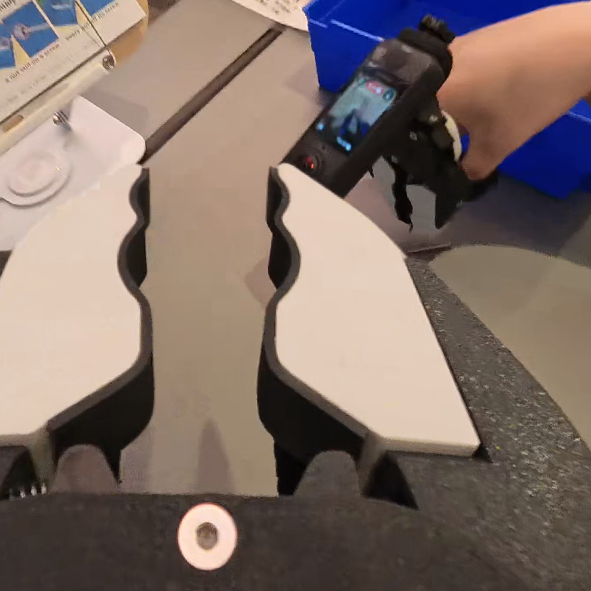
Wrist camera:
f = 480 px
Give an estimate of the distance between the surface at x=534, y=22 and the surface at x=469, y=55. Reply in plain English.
About 1.6 inches, straight-line.
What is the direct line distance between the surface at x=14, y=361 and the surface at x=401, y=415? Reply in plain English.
roughly 2.2 inches
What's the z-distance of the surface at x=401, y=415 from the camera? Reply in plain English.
It's about 2.9 inches away.
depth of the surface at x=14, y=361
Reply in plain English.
About 2.7 inches.
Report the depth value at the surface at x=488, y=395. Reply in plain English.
Around 3.1 inches.
